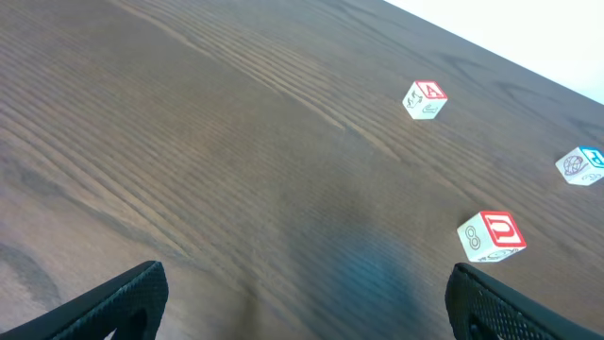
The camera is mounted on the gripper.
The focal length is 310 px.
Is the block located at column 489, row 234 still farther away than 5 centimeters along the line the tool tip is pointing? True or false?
True.
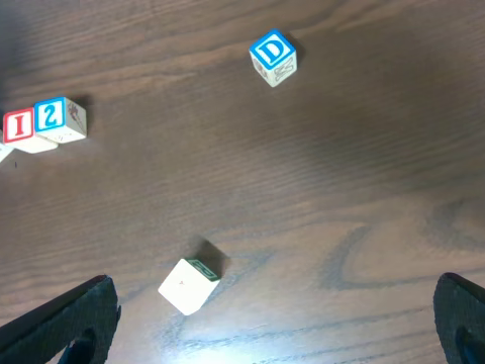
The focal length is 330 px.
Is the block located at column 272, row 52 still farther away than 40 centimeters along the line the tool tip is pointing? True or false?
False.
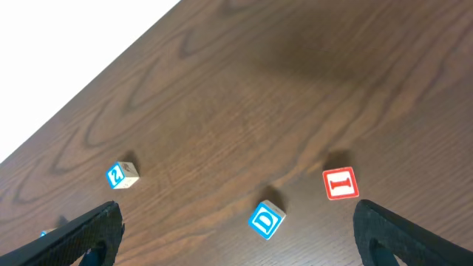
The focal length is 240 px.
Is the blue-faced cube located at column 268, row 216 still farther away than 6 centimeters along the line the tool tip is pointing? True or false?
True.
